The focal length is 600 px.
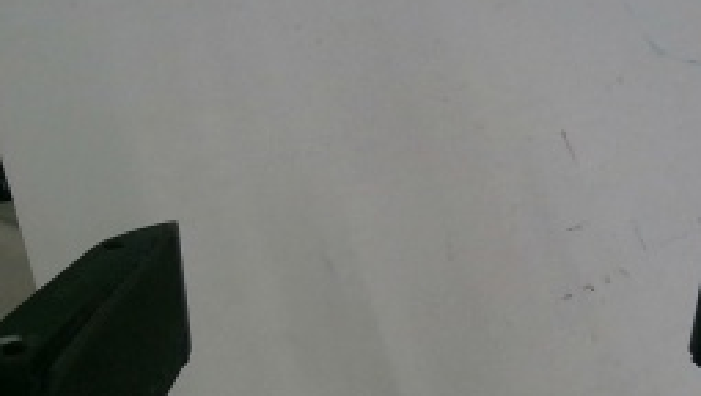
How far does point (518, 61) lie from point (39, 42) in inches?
8.62

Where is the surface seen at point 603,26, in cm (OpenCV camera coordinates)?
(12.7, -8.6, 29.5)

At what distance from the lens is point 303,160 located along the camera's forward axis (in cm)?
26.6

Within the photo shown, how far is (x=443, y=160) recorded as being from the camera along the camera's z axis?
10.63 inches

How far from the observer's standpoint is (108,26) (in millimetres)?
278

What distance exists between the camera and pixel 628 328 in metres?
0.253

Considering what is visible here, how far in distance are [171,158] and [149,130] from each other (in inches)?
0.63

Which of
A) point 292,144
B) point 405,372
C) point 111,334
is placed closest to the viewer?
point 111,334

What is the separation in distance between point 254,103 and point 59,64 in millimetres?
87

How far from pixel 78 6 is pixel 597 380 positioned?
283 mm

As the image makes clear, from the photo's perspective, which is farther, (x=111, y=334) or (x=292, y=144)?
(x=292, y=144)

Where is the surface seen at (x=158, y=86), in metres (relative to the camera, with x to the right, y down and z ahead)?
(-0.085, -0.049, 0.272)

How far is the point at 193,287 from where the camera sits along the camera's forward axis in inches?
9.81

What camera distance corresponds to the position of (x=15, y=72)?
270 mm

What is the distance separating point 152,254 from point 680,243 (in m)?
0.255

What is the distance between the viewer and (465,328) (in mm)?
250

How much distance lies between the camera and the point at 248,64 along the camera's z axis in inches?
10.91

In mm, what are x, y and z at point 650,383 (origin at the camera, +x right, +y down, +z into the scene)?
(129, 80, 247)

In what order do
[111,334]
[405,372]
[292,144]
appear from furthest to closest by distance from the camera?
[292,144] > [405,372] > [111,334]

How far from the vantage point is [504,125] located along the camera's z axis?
27.7 centimetres

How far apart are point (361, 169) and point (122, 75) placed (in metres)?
0.114

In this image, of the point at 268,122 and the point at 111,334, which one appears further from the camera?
the point at 268,122

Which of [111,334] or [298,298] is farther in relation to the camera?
[298,298]
